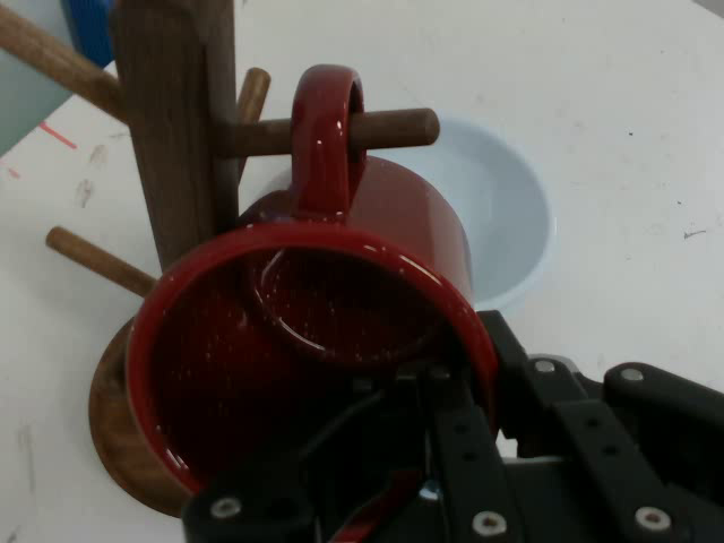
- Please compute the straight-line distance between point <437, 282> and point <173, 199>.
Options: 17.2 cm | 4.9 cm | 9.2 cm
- 9.2 cm
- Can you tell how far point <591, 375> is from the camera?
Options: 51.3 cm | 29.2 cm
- 51.3 cm
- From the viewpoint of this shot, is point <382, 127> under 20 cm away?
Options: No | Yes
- Yes
